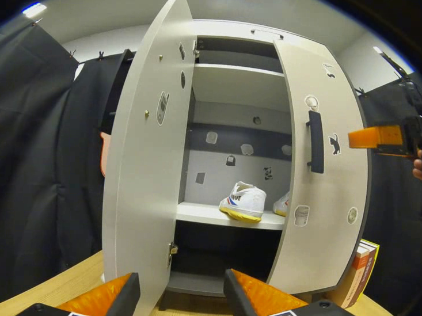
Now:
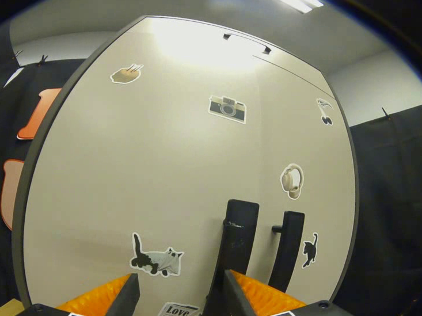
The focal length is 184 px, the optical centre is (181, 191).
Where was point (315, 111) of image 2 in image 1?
[324, 70]
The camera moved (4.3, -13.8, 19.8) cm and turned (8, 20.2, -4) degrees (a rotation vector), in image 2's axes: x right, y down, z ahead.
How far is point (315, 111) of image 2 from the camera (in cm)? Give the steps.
Same point in image 1: (324, 70)
Lens distortion: too large to triangulate
Estimated depth ≈ 24.5 cm
